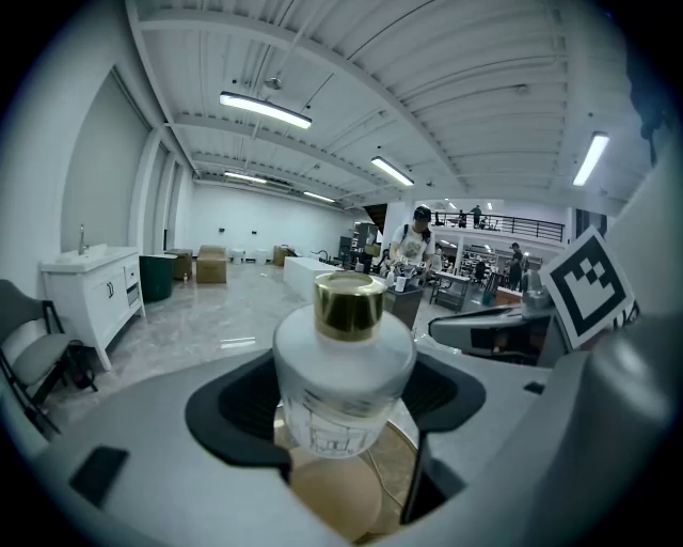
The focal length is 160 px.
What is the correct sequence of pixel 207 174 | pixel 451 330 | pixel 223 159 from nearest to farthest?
pixel 451 330, pixel 223 159, pixel 207 174

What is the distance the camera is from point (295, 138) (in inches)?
96.85

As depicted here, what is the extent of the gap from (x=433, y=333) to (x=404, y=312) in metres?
1.26

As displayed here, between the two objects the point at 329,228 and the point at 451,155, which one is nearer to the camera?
the point at 451,155

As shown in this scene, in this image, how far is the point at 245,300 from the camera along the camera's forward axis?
2.24m

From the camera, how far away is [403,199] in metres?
4.37

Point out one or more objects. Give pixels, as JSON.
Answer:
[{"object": "small container", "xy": [345, 368]}]

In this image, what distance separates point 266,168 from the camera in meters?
3.70

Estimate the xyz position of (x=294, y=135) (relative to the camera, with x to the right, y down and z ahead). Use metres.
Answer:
(-0.843, -2.445, 2.365)

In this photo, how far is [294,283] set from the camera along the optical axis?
10.419 ft

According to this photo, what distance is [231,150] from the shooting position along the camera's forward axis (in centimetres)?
273.1

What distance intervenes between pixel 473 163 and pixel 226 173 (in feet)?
18.50

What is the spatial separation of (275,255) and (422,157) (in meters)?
4.97

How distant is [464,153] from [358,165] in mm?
2229

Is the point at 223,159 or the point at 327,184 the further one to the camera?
the point at 327,184

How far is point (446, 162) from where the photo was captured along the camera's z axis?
85.26 inches

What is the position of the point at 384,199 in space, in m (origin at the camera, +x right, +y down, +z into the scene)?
(1.438, -2.288, 4.893)

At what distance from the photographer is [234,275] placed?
3.40 m
